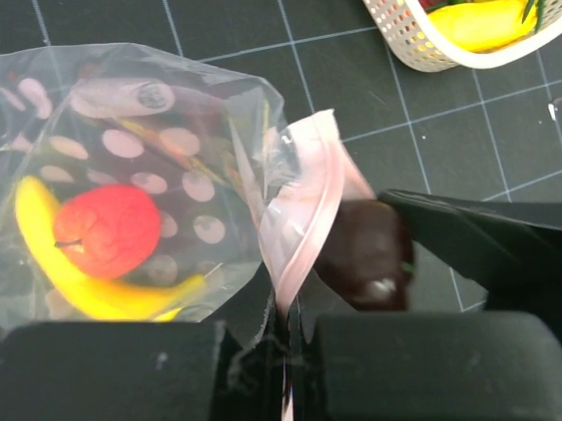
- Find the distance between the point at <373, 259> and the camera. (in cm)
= 15.6
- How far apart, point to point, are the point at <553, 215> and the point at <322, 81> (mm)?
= 284
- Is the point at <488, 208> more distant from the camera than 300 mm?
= nope
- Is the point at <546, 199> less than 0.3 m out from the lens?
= nope
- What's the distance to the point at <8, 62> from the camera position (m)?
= 0.323
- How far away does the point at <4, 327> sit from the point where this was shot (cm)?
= 31.5
